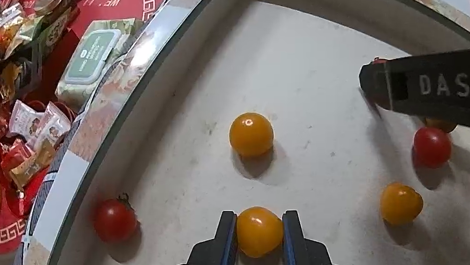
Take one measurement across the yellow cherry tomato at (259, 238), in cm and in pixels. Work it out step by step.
Real size ≈ 2.1 cm
Edge pixels: (259, 206), (259, 257)
Size in the image = 257 - 206 = 51 px
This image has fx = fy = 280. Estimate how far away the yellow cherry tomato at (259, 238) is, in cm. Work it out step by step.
Depth = focal length · real size / size in the image = 280 · 2.1 / 51 = 11.5 cm
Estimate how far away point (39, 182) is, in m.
0.280
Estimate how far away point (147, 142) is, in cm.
14.4
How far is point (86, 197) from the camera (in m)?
0.107
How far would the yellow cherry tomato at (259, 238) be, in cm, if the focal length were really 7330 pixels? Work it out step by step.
Depth = focal length · real size / size in the image = 7330 · 2.1 / 51 = 301.8 cm
